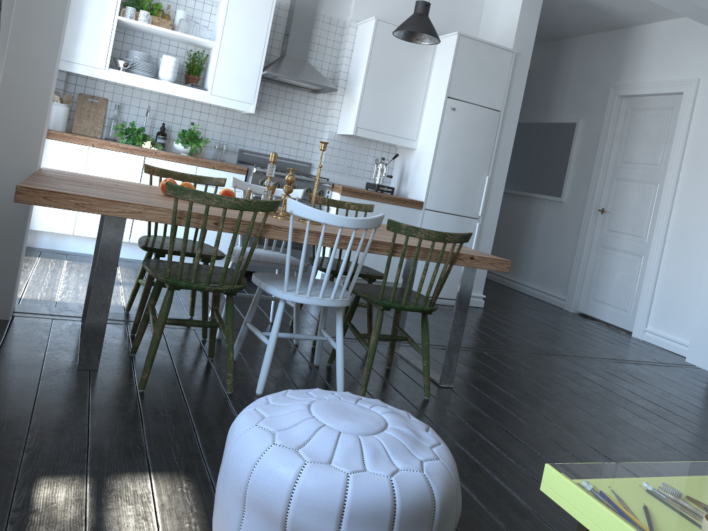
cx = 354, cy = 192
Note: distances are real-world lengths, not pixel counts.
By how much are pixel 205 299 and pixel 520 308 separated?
3.91 metres

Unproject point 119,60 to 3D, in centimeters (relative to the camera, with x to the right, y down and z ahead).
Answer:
(-179, -102, 467)

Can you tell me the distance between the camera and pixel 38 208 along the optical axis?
443 cm

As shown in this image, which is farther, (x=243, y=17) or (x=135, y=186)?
(x=243, y=17)

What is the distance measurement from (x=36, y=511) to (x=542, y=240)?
6.36 meters

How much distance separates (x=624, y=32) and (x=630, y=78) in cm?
56

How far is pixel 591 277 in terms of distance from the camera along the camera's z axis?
6.44 m

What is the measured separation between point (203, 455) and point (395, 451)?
2.73 feet

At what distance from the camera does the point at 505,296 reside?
666 centimetres

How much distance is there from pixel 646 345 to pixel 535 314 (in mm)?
990

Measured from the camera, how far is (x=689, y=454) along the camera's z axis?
113 inches

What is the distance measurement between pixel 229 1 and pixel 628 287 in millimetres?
4590

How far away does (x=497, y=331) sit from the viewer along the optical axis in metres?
4.79

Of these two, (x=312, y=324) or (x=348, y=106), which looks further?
(x=348, y=106)

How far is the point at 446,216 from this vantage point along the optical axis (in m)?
5.37

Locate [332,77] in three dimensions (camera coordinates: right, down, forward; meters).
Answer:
(-0.21, -1.08, 5.73)

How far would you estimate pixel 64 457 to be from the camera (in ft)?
5.91

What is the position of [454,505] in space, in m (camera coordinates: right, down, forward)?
(0.24, 0.74, 1.44)

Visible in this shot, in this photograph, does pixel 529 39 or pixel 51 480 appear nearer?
pixel 51 480

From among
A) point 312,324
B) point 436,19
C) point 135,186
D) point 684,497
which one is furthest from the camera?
point 684,497

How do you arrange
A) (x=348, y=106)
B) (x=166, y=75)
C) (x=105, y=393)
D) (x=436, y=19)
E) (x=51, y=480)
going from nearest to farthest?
1. (x=51, y=480)
2. (x=105, y=393)
3. (x=166, y=75)
4. (x=348, y=106)
5. (x=436, y=19)

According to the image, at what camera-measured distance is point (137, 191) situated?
2870 mm

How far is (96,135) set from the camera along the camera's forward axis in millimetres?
4960
